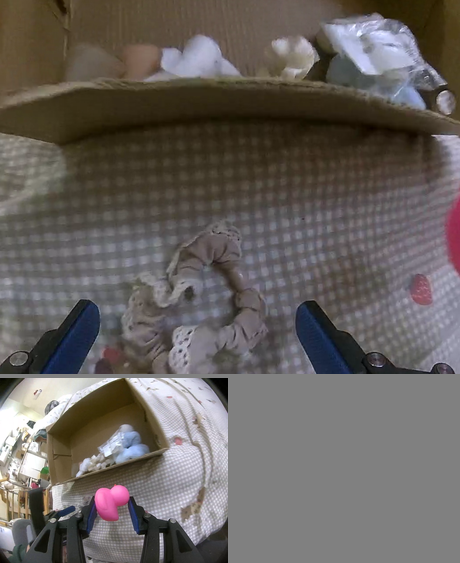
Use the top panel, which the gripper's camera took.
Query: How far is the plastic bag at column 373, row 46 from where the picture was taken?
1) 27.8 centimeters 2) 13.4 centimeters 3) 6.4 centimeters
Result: 2) 13.4 centimeters
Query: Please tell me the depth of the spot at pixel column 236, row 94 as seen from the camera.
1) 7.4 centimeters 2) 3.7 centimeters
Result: 1) 7.4 centimeters
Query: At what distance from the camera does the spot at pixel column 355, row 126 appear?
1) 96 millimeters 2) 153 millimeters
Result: 2) 153 millimeters
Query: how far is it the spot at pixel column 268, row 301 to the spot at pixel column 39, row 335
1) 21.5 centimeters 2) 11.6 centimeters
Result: 2) 11.6 centimeters
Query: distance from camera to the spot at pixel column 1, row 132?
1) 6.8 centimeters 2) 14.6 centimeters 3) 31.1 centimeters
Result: 1) 6.8 centimeters
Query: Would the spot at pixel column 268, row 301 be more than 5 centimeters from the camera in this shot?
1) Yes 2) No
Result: 1) Yes
